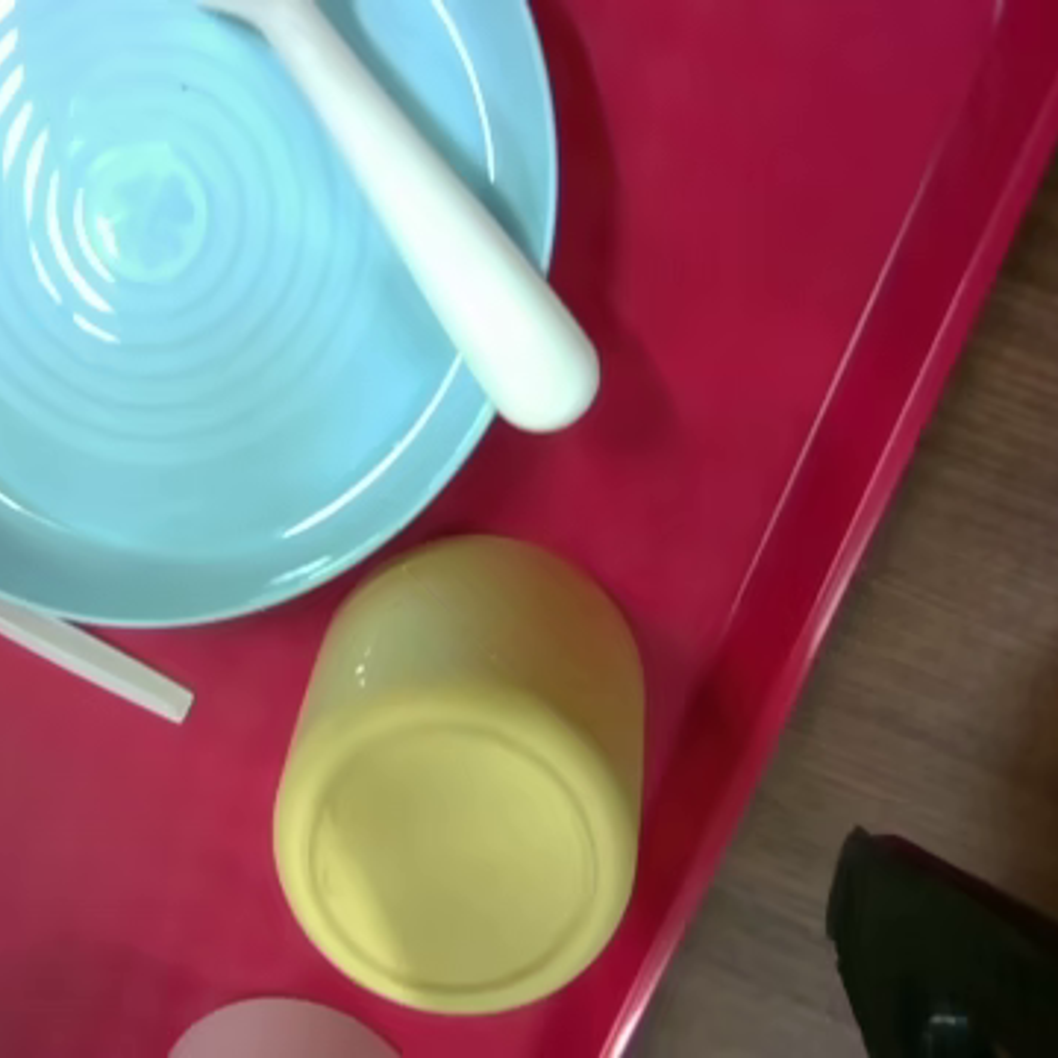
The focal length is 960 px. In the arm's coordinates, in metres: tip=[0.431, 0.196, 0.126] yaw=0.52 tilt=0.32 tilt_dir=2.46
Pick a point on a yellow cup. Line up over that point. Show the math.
Yellow cup: at (465, 765)
Where the gripper would land: (433, 715)
Error right in the image ~ 0.005 m
Error up in the image ~ -0.007 m
Image right, in the arm's axes = (cos(yaw), sin(yaw)) = (cos(0.52), sin(0.52)) = (0.868, 0.497)
Image up, in the arm's axes = (-sin(yaw), cos(yaw)) = (-0.497, 0.868)
Move = error right * image right + error up * image up = 0.005 * (0.868, 0.497) + (-0.007) * (-0.497, 0.868) = (0.008, -0.004) m
Goal = tip + move = (0.431, 0.196) + (0.008, -0.004) = (0.439, 0.192) m
Distance to move = sqrt(0.008**2 + (-0.004)**2) = 0.009 m
Lined up before the move (within 0.02 m)? 0.009 < 0.02, so yes
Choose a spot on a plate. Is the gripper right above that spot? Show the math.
Plate: at (130, 386)
Where the gripper would land: (433, 715)
Error right in the image ~ -0.079 m
Error up in the image ~ 0.050 m
Image right, in the arm's axes = (cos(yaw), sin(yaw)) = (cos(0.52), sin(0.52)) = (0.868, 0.497)
Image up, in the arm's axes = (-sin(yaw), cos(yaw)) = (-0.497, 0.868)
Move = error right * image right + error up * image up = -0.079 * (0.868, 0.497) + 0.050 * (-0.497, 0.868) = (-0.093, 0.004) m
Goal = tip + move = (0.431, 0.196) + (-0.093, 0.004) = (0.338, 0.200) m
Distance to move = sqrt((-0.093)**2 + 0.004**2) = 0.093 m
Lined up (within 0.02 m)? 0.093 >= 0.02, so no
